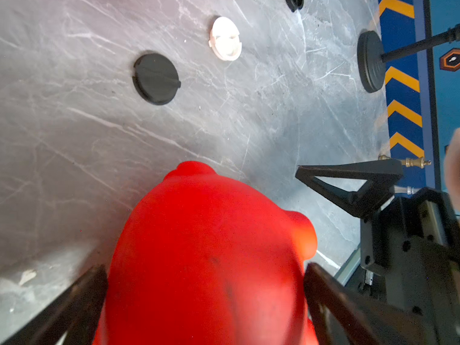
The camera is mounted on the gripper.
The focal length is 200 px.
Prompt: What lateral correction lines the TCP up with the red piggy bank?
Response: 0.2 cm right

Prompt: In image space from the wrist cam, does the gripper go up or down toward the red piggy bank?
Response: Up

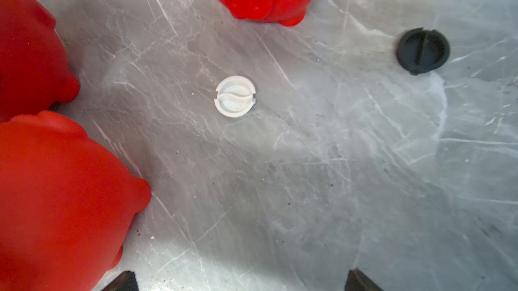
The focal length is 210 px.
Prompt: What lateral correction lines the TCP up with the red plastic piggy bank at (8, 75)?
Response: 17.8 cm left

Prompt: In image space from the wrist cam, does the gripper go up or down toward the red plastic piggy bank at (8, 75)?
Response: Up

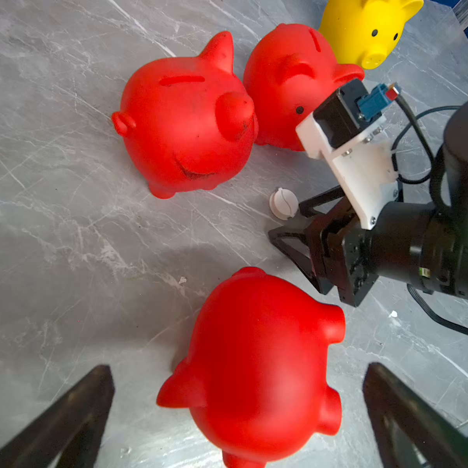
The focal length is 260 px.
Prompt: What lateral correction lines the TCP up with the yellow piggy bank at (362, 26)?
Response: 15.8 cm right

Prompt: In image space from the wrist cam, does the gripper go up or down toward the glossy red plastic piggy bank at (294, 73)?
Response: Up

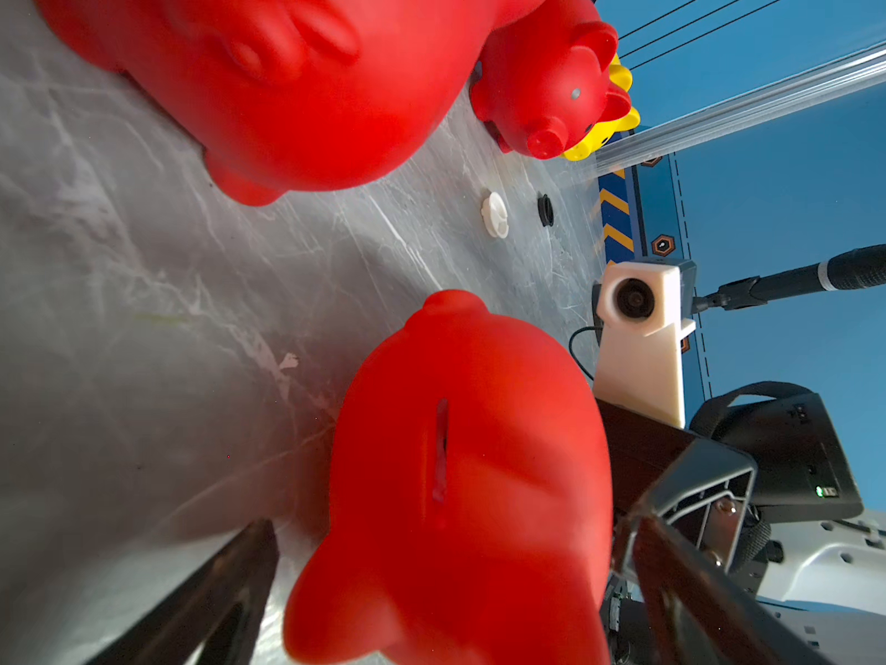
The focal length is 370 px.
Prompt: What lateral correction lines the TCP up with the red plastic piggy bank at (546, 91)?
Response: 6.3 cm right

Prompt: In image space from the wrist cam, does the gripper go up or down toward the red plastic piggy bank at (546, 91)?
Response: Up

